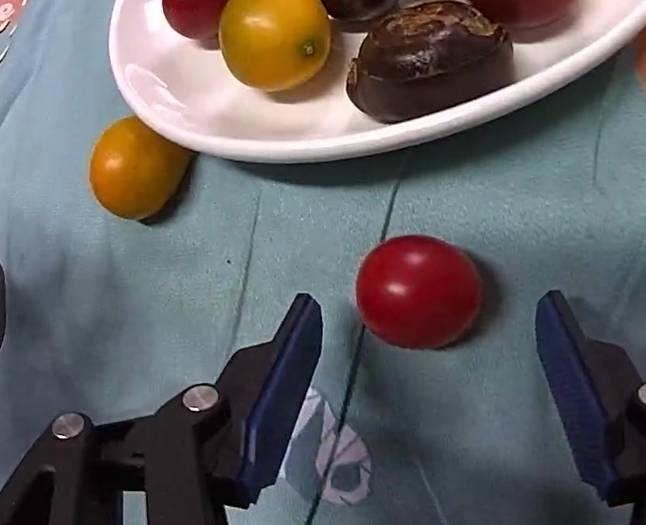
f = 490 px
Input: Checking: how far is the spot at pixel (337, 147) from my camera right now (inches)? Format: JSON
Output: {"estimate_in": 4.7}
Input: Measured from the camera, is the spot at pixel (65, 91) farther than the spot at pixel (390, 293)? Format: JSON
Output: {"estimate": true}
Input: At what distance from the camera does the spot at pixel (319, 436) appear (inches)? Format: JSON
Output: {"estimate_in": 5.5}
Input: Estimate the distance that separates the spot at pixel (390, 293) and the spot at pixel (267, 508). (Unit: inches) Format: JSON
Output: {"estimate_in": 3.2}
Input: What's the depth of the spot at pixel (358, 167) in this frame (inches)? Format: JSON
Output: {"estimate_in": 5.9}
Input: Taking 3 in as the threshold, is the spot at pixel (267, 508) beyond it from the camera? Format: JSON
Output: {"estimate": true}
